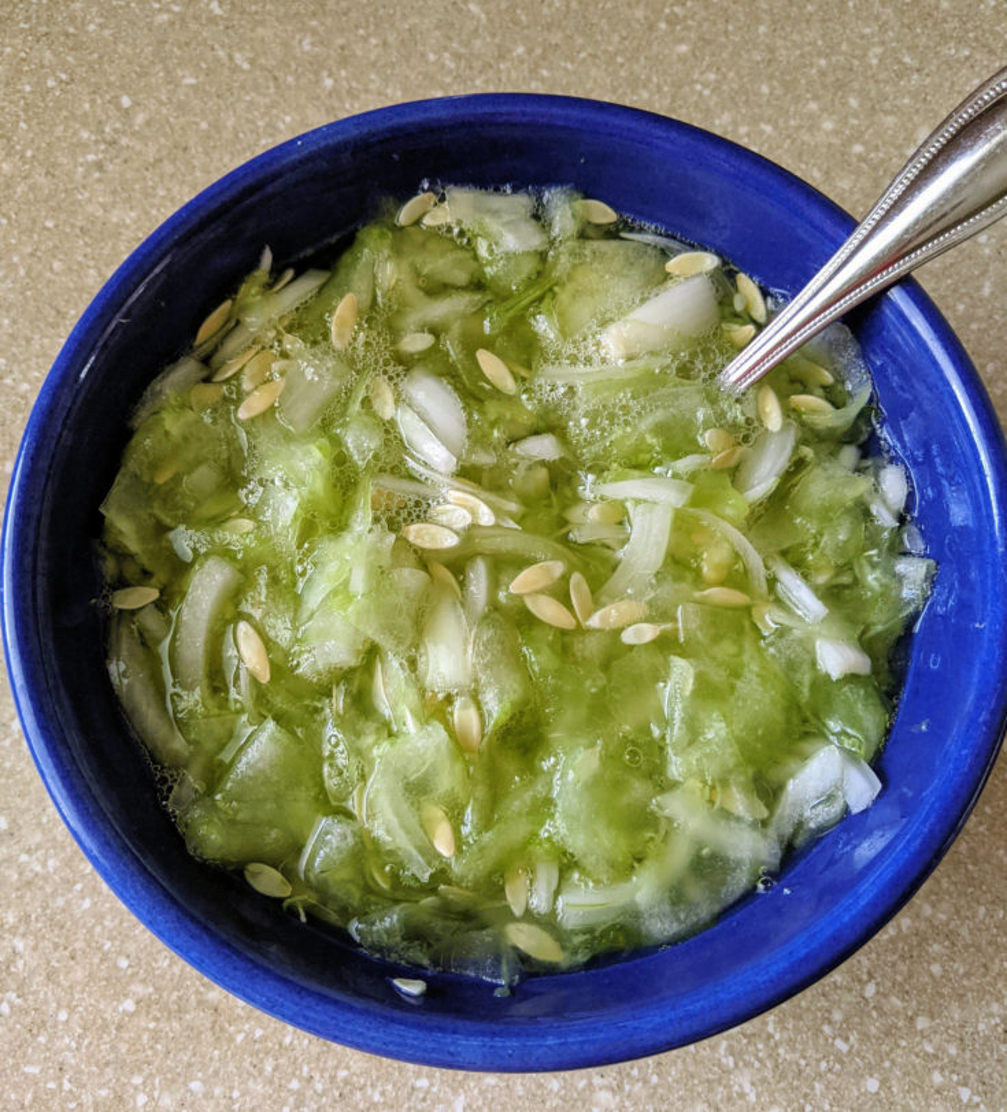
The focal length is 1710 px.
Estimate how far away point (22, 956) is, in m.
0.30
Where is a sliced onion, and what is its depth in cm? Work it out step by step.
Location: (465, 486)
Edges: (406, 462), (524, 511)
Size in the image = sqrt((524 - 406)^2 + (511 - 462)^2) = 128 px
Physical size ≈ 2.1 cm
Depth = focal length * physical size / size in the image = 1710 * 2.1 / 128 = 28.1 cm
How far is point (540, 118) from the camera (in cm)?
27.7
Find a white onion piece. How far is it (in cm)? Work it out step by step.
Location: (200, 619)
Edges: (180, 686), (219, 558)
Size in the image = sqrt((219 - 180)^2 + (686 - 558)^2) = 134 px
Physical size ≈ 2.2 cm
Depth = focal length * physical size / size in the image = 1710 * 2.2 / 134 = 28.1 cm
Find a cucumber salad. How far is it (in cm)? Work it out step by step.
Location: (504, 584)
Edges: (107, 529), (895, 638)
Size in the image = sqrt((895 - 107)^2 + (638 - 529)^2) = 796 px
Physical size ≈ 13.0 cm
Depth = focal length * physical size / size in the image = 1710 * 13.0 / 796 = 27.9 cm
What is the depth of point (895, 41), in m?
0.32
